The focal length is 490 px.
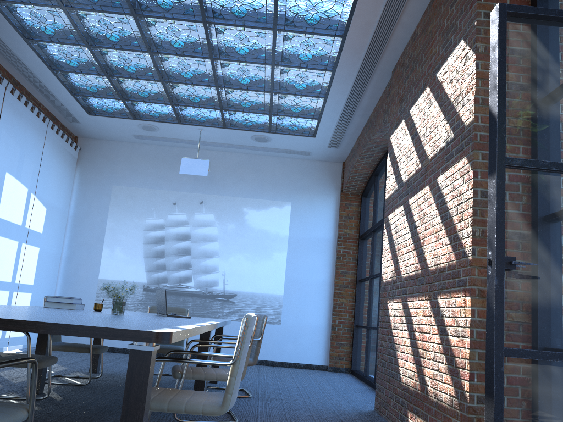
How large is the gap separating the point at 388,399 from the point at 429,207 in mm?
1996

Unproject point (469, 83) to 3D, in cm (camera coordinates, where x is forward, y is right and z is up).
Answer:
(348, 134, 105)

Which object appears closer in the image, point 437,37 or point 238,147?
point 437,37

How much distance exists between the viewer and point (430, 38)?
4.54 metres

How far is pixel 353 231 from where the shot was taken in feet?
30.6

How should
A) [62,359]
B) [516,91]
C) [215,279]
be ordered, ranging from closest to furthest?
[516,91] < [62,359] < [215,279]

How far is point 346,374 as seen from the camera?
8687 mm

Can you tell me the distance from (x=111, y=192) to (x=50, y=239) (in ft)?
4.72

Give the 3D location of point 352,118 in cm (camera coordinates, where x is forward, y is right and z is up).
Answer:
(751, 109, 172)

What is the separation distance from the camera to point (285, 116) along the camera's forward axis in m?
7.69

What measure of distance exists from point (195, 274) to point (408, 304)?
5480mm

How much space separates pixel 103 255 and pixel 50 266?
2.99ft

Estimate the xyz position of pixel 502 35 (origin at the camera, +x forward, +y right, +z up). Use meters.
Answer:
(2.26, 1.03, 0.90)

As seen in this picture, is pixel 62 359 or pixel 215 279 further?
pixel 215 279

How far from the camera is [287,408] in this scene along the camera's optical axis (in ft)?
16.3

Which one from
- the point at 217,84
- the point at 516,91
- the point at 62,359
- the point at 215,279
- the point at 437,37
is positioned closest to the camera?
the point at 516,91

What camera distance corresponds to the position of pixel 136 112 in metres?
8.05

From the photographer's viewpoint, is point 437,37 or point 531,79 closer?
point 531,79

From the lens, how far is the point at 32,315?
8.59 feet

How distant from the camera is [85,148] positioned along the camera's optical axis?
948 centimetres

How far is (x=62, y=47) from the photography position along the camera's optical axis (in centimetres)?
616

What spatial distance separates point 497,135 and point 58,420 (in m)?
3.59

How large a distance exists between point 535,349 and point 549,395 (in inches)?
7.6
